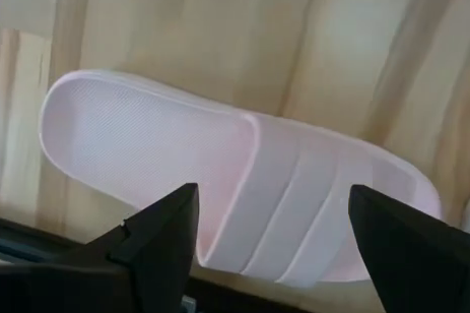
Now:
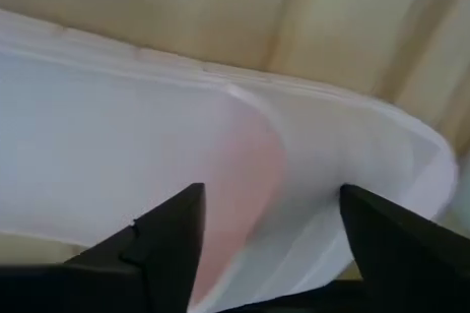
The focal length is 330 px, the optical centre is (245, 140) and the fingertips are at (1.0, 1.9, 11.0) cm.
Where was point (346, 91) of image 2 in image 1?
[333, 130]
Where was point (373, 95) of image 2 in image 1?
[360, 138]
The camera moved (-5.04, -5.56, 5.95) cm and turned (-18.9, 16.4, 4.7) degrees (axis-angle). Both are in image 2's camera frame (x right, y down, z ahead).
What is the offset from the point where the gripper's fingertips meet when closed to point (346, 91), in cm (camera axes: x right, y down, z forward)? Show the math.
Match in image 1: (333, 130)
Lens distortion: small
Corrected for the turn = (333, 130) rotated by (18.9, -16.4, -4.7) degrees = (233, 14)
Shift in x = 233 - 346 = -113 px
Pixels from centre = 233 - 245 = -12 px
Depth = (focal length * move right - pixels from centre * move ahead) / shift = (330 * (-5.04) - (-12) * 5.95) / (-113) = (-1663.2 - (-71.4)) / (-113) = -1591.8 / (-113) = 14.1 cm
Right of the camera = (x - centre x) * depth / focal length = (346 - 245) * 14.1 / 330 = 4.3 cm
Down from the camera = (y - centre y) * depth / focal length = (91 - 140) * 14.1 / 330 = -2.1 cm
Offset = (right, down, depth) - fingertips = (4.3, -2.1, 14.1) - (1.0, 1.9, 11.0) = (3.3, -4.0, 3.1) cm
Between the fingers? no
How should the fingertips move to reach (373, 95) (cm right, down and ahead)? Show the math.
Match in image 1: (360, 138)
Lens distortion: small
Corrected for the turn = (360, 138) rotated by (18.9, -16.4, -4.7) degrees = (259, 22)
Shift in x = 259 - 373 = -114 px
Pixels from centre = 259 - 245 = 14 px
Depth = (focal length * move right - pixels from centre * move ahead) / shift = (330 * (-5.04) - 14 * 5.95) / (-114) = (-1663.2 - 83.3) / (-114) = -1746.5 / (-114) = 15.3 cm
Right of the camera = (x - centre x) * depth / focal length = (373 - 245) * 15.3 / 330 = 5.9 cm
Down from the camera = (y - centre y) * depth / focal length = (95 - 140) * 15.3 / 330 = -2.1 cm
Offset = (right, down, depth) - fingertips = (5.9, -2.1, 15.3) - (1.0, 1.9, 11.0) = (4.9, -4.0, 4.3) cm
Between the fingers? no
